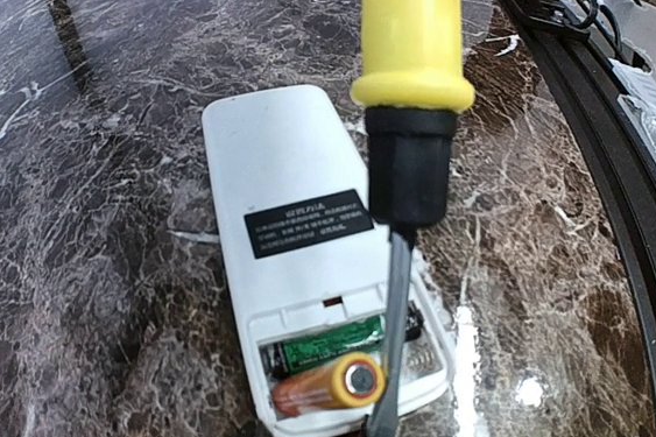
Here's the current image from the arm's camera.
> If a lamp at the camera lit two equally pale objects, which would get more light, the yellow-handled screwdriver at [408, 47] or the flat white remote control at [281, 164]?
the yellow-handled screwdriver
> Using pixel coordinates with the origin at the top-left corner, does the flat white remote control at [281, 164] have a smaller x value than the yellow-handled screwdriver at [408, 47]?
yes
